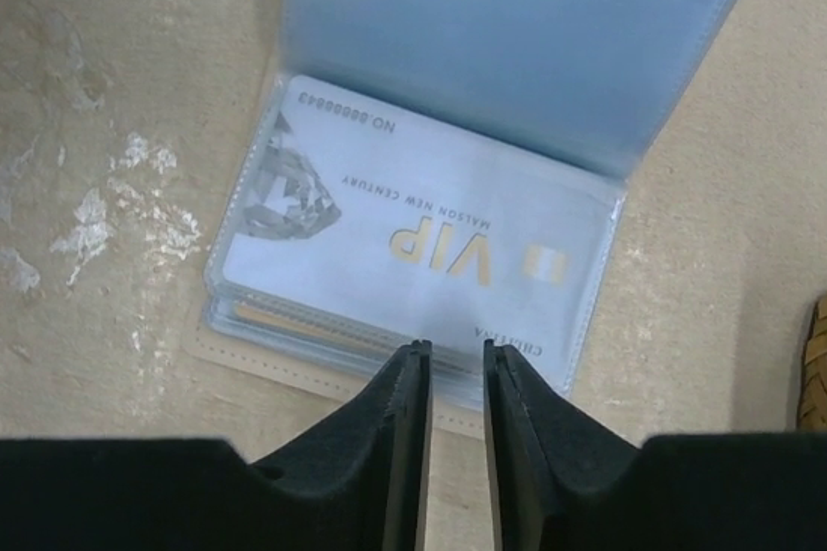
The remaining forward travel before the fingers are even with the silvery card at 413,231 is 3.6 centimetres.
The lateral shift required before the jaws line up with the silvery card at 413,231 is 1.0 centimetres left.
